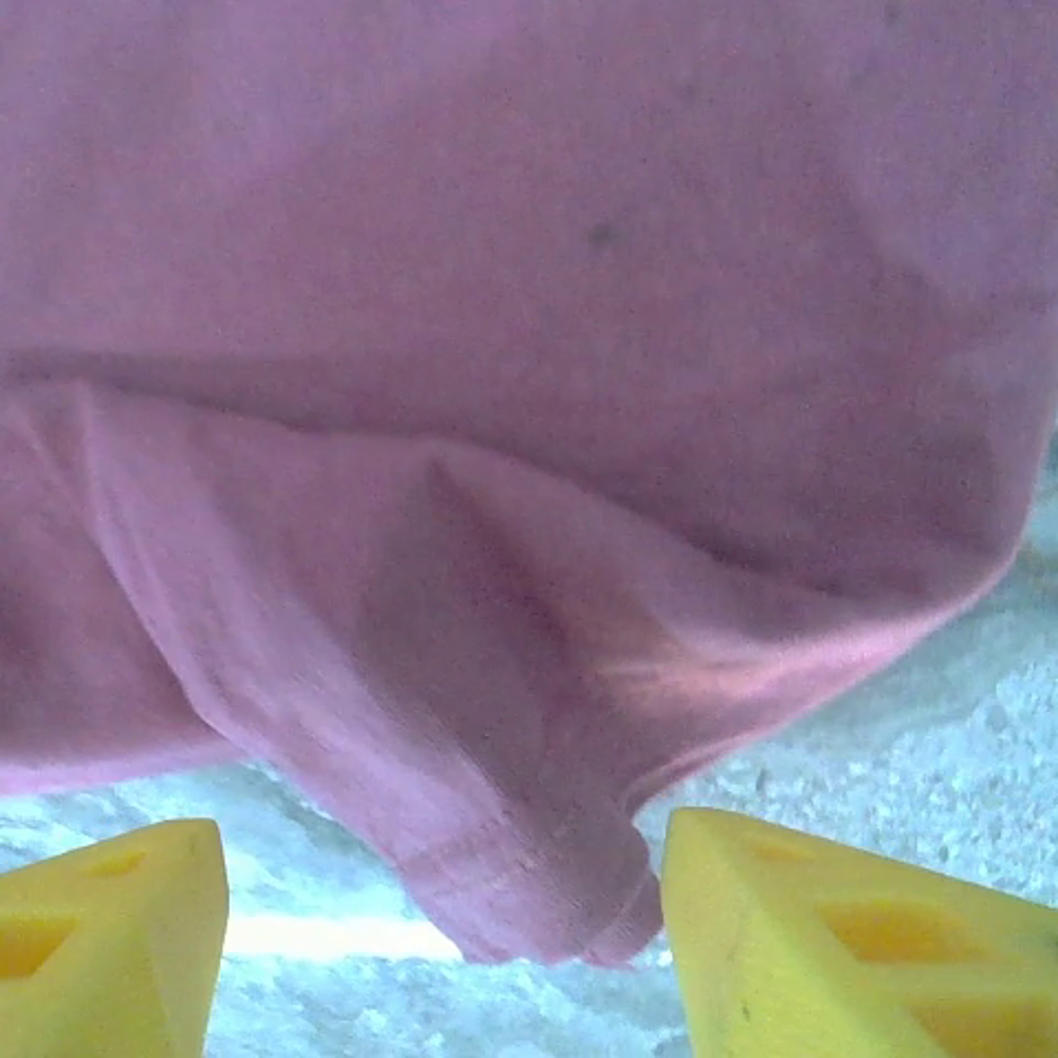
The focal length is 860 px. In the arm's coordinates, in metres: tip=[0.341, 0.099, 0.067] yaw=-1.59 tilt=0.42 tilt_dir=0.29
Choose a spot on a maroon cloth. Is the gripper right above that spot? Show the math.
Maroon cloth: pixel (455, 413)
Where the gripper would land: (465, 788)
Offset right in the picture ≈ -0.004 m
Offset up in the picture ≈ 0.052 m
Picture right, in the arm's axes = (cos(yaw), sin(yaw)) = (cos(-1.59), sin(-1.59)) = (-0.019, -1.000)
Picture up, in the arm's axes = (-sin(yaw), cos(yaw)) = (1.000, -0.019)
Move = offset right * picture right + offset up * picture up = -0.004 * (-0.019, -1.000) + 0.052 * (1.000, -0.019) = (0.052, 0.003) m
Goal = tip + move = (0.341, 0.099) + (0.052, 0.003) = (0.393, 0.102) m
Length of the move = sqrt(0.052^2 + 0.003^2) = 0.052 m
Lined up (within 0.02 m)? 0.052 >= 0.02, so no
